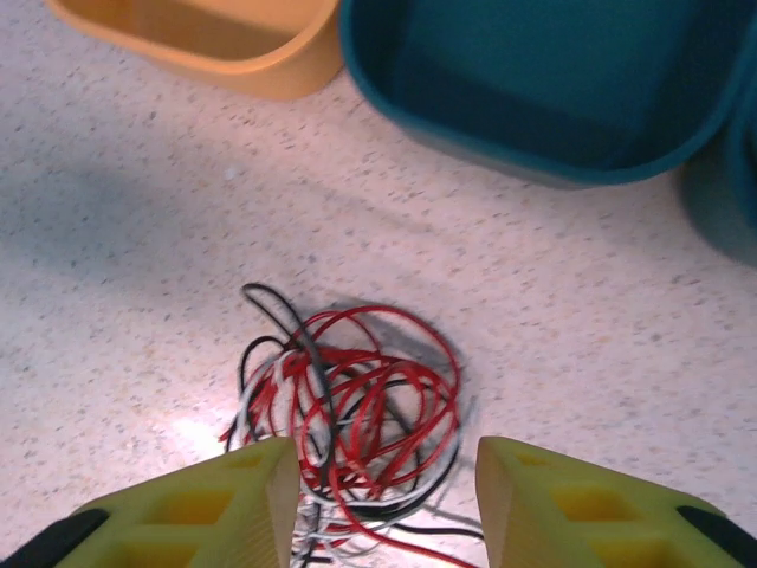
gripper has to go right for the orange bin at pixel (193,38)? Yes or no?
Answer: No.
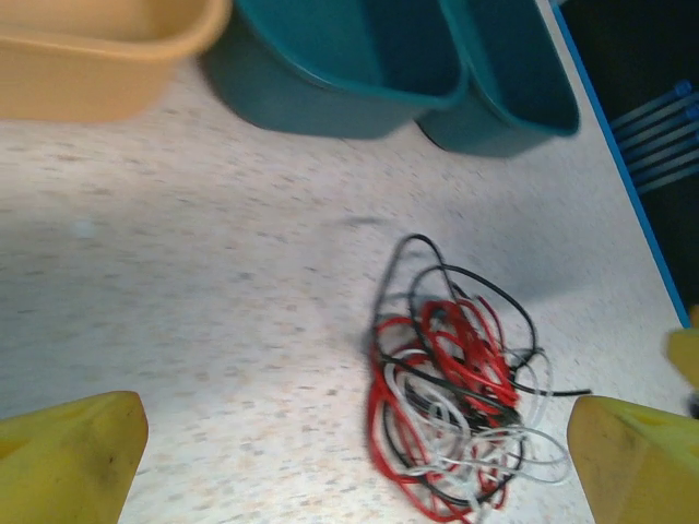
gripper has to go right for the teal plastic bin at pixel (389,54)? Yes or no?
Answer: Yes.
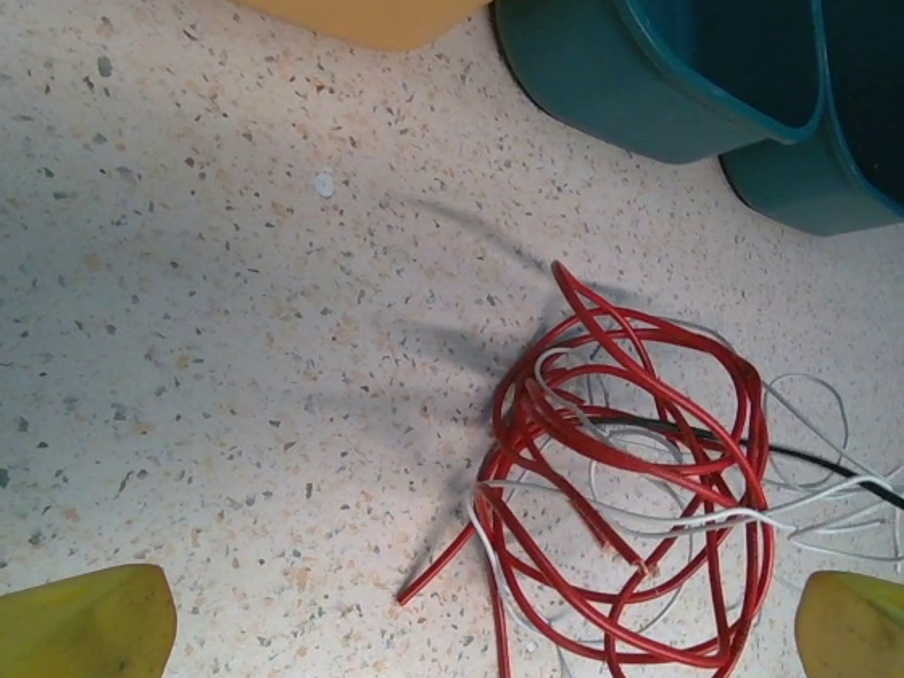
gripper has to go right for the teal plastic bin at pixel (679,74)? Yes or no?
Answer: Yes.
